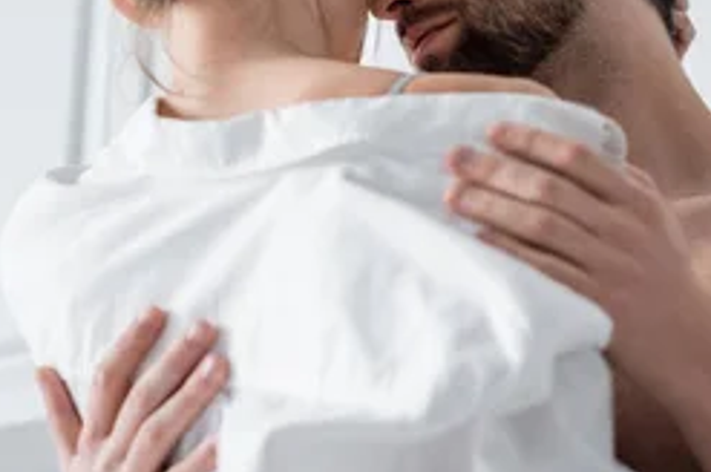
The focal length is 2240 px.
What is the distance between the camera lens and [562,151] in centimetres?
116

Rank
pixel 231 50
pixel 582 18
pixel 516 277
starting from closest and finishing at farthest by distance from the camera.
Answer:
pixel 516 277 < pixel 231 50 < pixel 582 18

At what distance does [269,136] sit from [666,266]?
225 millimetres

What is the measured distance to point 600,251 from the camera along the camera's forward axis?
114 centimetres

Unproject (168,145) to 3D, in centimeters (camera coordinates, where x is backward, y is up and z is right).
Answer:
(-127, 5, -11)

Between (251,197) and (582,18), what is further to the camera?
(582,18)

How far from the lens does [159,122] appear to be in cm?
128

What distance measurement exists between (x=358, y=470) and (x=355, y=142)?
190 mm

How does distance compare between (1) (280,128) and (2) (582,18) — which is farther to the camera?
(2) (582,18)

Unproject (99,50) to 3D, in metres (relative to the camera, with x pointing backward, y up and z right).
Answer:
(-2.39, 0.20, -0.27)

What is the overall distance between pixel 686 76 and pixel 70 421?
26.5 inches

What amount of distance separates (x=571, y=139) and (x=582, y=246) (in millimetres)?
68

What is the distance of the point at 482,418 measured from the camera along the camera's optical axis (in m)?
1.05

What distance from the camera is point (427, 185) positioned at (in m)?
1.15

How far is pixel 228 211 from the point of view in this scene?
120 centimetres

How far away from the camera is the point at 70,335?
50.7 inches

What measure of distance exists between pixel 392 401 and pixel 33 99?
1422 mm

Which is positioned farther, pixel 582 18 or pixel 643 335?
pixel 582 18

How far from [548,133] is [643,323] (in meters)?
0.11

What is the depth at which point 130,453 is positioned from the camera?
123cm

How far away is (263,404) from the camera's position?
1135 millimetres

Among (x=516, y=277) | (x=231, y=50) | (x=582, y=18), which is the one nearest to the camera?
(x=516, y=277)

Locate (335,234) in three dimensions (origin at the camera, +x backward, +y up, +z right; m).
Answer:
(-1.12, 0.00, -0.01)
